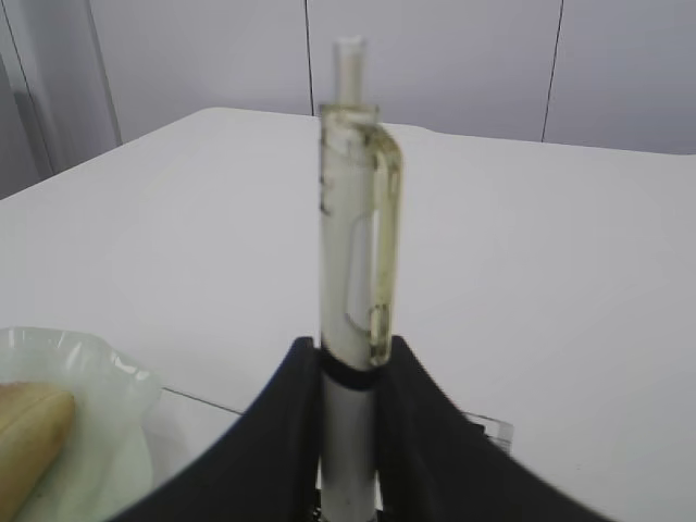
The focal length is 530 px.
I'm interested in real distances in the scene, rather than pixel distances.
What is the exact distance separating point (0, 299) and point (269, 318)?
0.818 feet

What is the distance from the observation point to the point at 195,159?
0.775m

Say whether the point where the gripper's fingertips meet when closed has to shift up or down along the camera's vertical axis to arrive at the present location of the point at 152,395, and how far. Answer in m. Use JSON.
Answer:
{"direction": "down", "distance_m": 0.063}

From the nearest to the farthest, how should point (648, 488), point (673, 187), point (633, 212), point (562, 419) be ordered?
point (648, 488)
point (562, 419)
point (633, 212)
point (673, 187)

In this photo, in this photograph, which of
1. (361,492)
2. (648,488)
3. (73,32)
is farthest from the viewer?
(73,32)

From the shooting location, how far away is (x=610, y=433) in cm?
32.0

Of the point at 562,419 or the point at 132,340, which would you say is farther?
the point at 132,340

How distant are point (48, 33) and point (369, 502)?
1397 millimetres

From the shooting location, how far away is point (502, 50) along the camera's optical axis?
0.805 metres

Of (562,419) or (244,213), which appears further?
(244,213)

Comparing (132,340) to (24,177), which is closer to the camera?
(132,340)

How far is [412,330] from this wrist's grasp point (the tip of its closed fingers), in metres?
0.299

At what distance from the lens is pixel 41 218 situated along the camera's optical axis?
0.625 metres

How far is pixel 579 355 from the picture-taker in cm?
37.9

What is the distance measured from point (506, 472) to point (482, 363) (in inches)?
12.62

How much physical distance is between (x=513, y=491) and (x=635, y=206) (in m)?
0.589

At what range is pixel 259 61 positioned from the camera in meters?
0.968

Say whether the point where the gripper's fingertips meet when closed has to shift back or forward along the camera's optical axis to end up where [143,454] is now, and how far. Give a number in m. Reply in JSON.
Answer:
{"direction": "forward", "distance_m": 0.140}

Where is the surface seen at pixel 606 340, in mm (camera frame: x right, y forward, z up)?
(186, 391, -73)

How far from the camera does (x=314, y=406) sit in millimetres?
97

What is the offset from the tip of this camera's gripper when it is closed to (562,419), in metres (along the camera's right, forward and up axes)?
(0.132, 0.209, -0.085)

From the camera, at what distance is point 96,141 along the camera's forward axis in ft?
4.289

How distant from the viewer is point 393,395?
0.091 metres

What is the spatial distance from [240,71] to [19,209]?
1.584 feet

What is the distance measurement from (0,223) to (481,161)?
589 millimetres

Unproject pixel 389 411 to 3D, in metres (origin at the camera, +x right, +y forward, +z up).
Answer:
(0.007, 0.093, -0.030)

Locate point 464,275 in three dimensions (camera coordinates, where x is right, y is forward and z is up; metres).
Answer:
(0.102, 0.474, -0.032)
